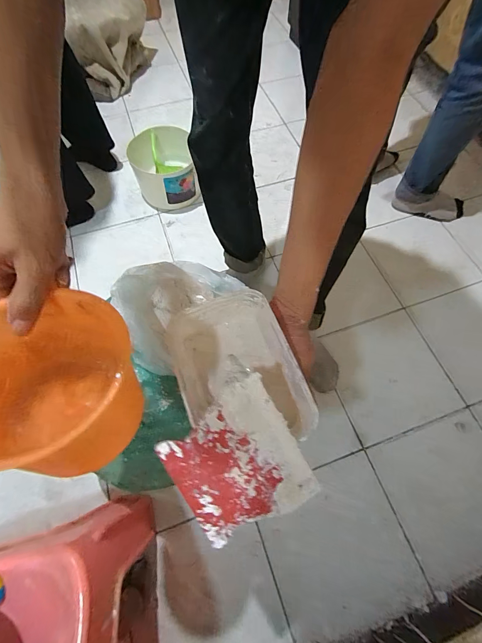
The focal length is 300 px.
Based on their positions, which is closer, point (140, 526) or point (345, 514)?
point (140, 526)

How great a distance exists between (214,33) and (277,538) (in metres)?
0.902

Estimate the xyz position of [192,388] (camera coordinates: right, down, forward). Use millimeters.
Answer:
(-52, 72, 318)

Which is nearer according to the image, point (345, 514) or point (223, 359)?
point (223, 359)

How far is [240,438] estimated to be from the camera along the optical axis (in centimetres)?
26.7

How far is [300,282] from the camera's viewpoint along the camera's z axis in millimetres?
346

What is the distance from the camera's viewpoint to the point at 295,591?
61.2 centimetres

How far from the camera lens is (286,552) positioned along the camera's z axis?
640 millimetres

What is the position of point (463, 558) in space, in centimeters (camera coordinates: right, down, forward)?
(46.4, 49.5, 62.3)

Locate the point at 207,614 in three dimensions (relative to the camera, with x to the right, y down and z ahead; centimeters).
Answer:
(-6.5, 56.5, 57.5)

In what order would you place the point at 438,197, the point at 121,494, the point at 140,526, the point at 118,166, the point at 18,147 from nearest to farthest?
1. the point at 18,147
2. the point at 140,526
3. the point at 121,494
4. the point at 438,197
5. the point at 118,166

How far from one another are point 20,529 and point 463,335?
1184 mm

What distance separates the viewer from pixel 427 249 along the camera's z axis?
38.18 inches

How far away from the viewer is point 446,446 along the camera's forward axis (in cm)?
71.0

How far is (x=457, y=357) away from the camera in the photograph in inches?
31.83

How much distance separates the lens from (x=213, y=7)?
1.266 ft

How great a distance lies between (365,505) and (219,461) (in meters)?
0.589

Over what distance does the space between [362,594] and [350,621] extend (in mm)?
53

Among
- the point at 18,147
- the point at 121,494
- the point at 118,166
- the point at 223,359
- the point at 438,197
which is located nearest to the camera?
the point at 18,147

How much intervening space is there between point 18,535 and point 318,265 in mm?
803

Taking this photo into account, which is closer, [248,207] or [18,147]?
[18,147]

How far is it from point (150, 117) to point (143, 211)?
0.589 metres

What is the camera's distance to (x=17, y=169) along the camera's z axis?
230mm
